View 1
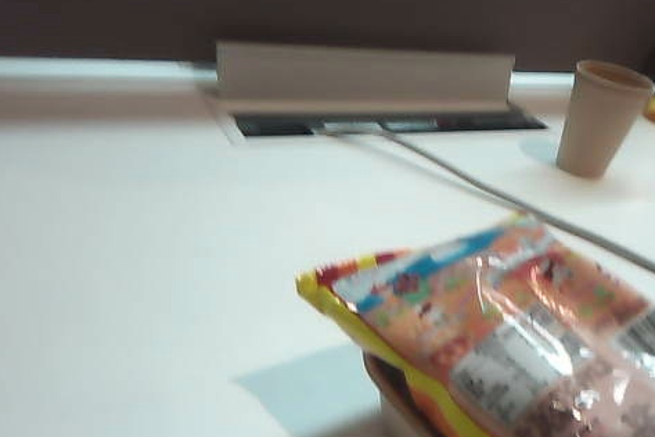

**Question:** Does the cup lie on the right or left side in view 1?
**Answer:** Right.

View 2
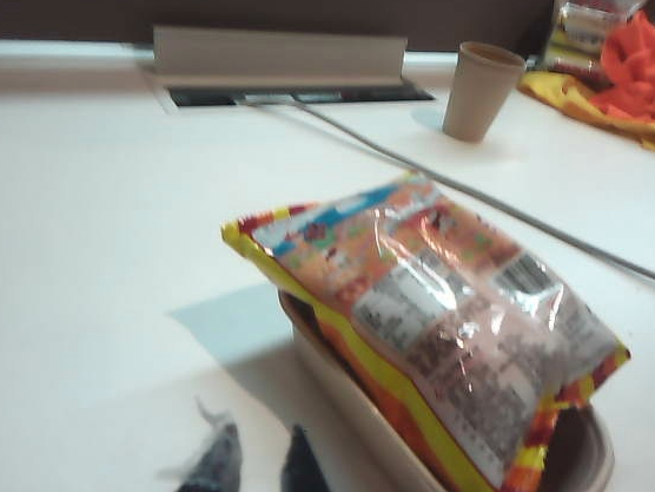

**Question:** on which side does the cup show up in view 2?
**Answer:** Right.

